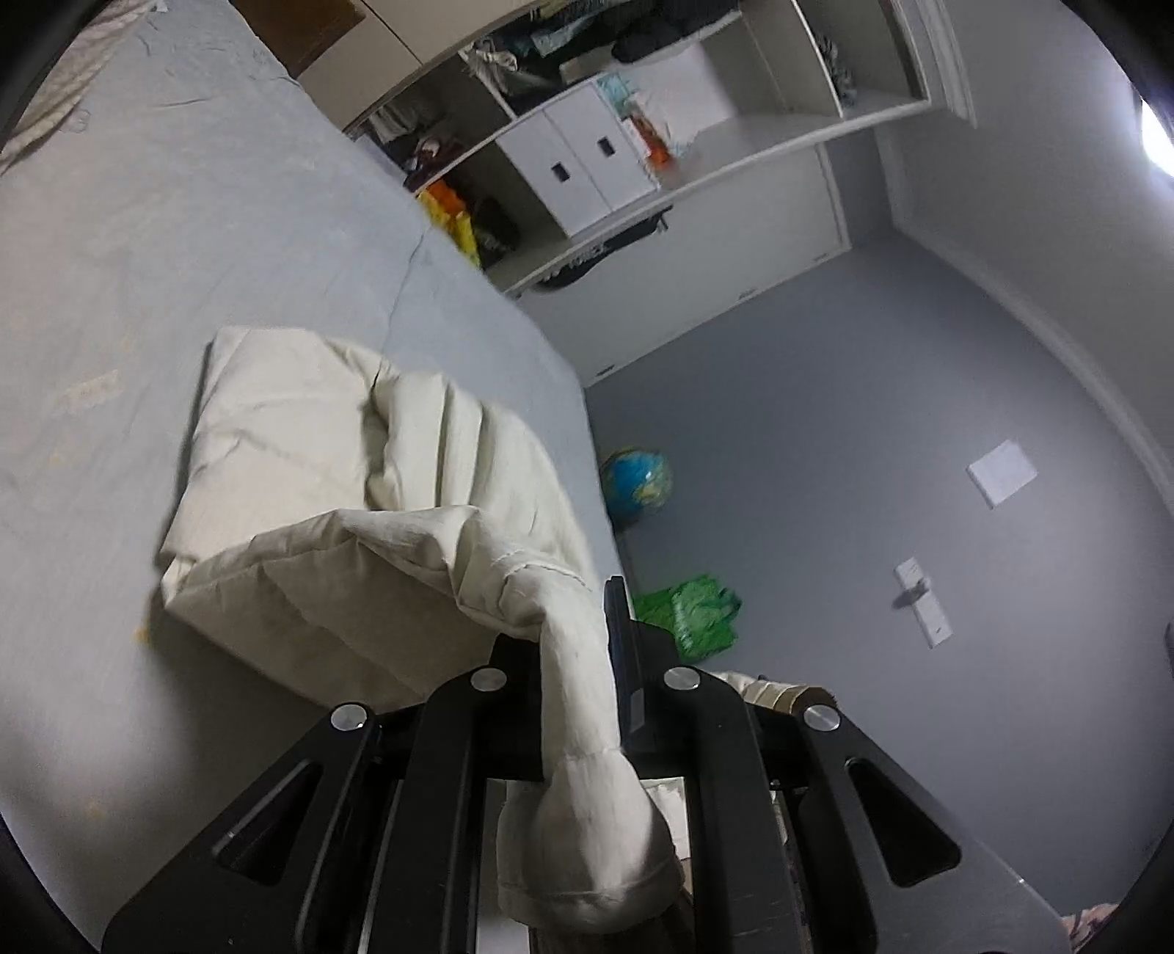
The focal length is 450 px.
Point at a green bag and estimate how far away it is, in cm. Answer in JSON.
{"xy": [690, 613], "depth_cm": 154.3}
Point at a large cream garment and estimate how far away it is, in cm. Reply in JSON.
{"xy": [331, 456], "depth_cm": 29.6}
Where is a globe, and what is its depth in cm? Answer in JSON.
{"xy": [637, 479], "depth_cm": 172.2}
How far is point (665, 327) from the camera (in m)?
2.341
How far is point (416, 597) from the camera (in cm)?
11.6
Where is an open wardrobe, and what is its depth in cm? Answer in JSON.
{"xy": [588, 147], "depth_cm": 121.1}
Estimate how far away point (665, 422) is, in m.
2.133
